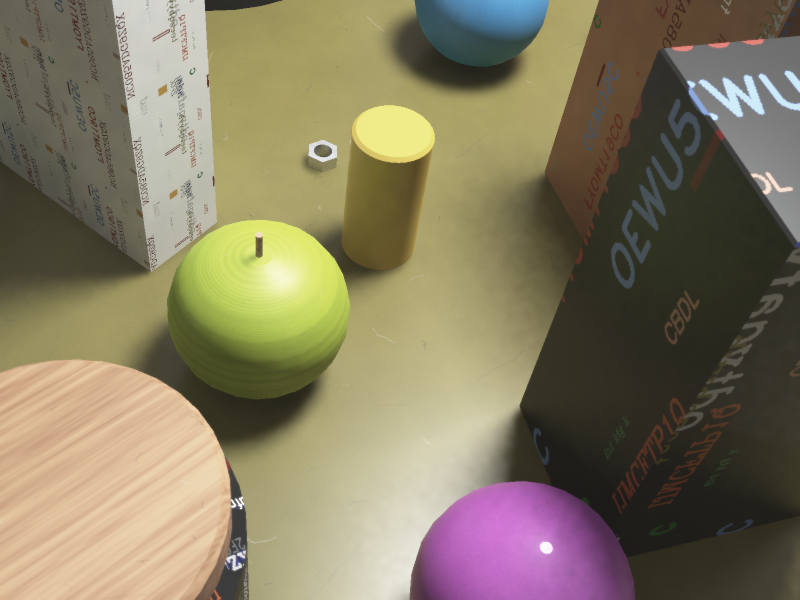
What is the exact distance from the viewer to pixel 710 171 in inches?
8.87

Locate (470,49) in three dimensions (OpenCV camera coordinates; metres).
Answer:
(0.034, -0.121, 0.464)

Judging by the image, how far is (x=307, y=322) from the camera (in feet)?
1.056

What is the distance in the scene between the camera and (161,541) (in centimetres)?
20.6

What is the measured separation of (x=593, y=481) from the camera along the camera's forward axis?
0.314m

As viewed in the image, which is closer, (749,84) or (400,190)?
(749,84)

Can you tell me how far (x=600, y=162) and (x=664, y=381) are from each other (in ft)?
0.530

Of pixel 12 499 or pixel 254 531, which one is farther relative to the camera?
pixel 254 531

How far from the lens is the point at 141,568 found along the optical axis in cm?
20.2

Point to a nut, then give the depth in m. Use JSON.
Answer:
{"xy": [324, 151], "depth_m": 0.442}

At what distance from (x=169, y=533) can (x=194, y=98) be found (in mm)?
190

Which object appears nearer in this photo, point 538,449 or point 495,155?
point 538,449

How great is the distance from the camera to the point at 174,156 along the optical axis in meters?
0.359

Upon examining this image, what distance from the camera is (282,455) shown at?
1.133 ft

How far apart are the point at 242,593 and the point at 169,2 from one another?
0.188 m

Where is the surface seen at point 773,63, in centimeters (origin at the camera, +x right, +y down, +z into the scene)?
(9.3, -5.9, 23.9)

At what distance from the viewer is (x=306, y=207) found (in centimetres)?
42.2
